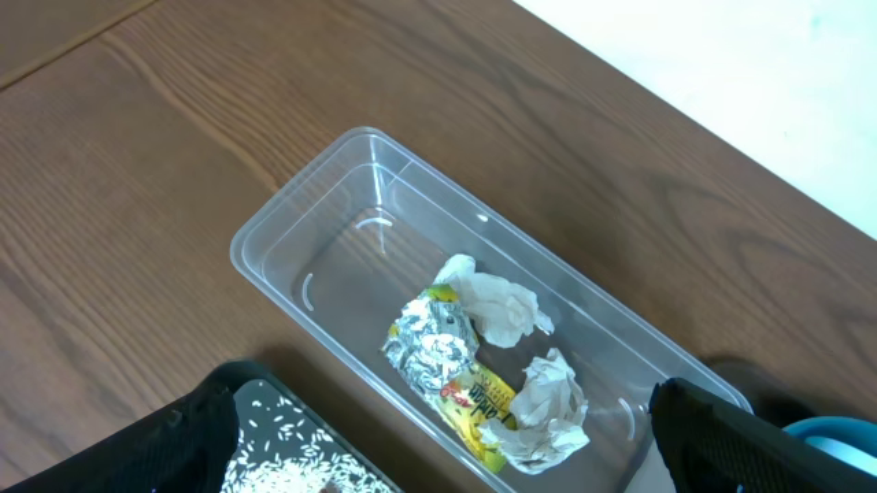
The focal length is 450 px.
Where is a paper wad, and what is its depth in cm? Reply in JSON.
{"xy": [550, 406], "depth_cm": 31.8}
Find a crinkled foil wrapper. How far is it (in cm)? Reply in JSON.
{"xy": [430, 347], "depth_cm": 31.5}
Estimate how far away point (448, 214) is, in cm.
32.9
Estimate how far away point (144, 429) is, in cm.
7.1
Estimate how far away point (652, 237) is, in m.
0.415
